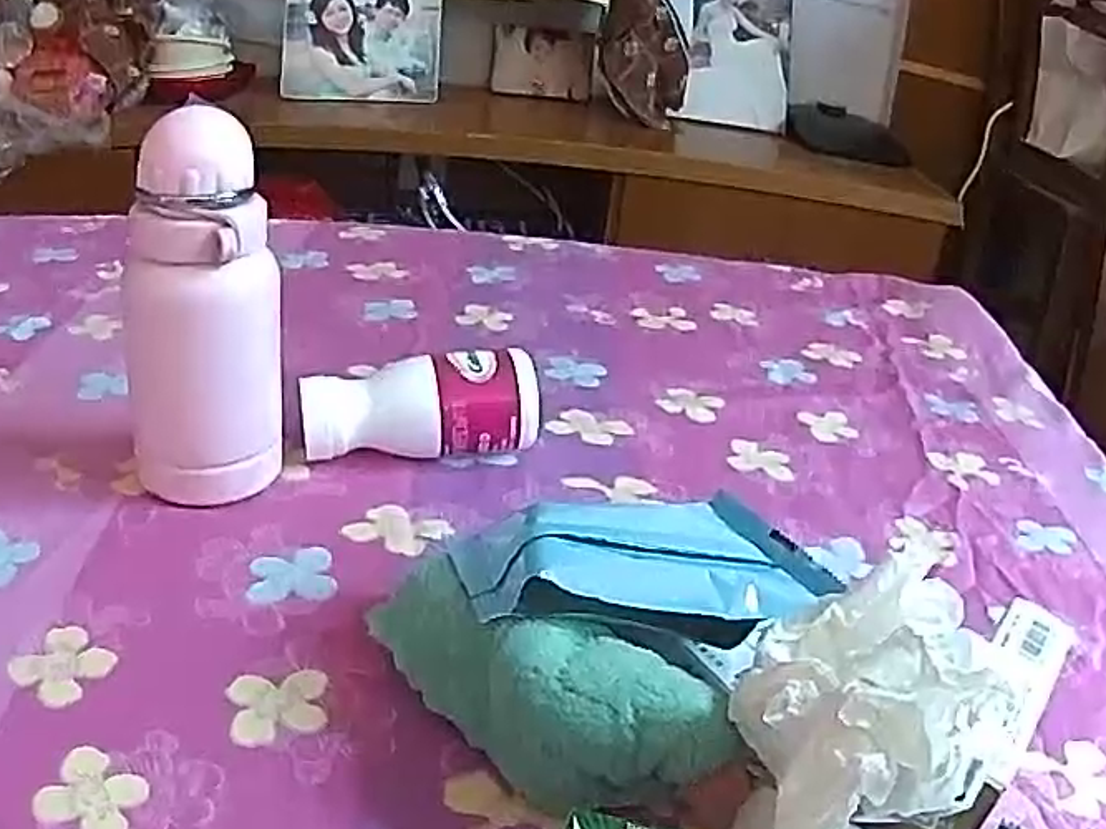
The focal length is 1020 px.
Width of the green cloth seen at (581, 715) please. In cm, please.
5.5 centimeters or so.
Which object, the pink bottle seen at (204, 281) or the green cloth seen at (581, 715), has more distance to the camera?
The pink bottle, it's more distant.
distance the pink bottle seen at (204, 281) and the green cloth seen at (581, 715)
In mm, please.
Roughly 226 millimeters in a straight line.
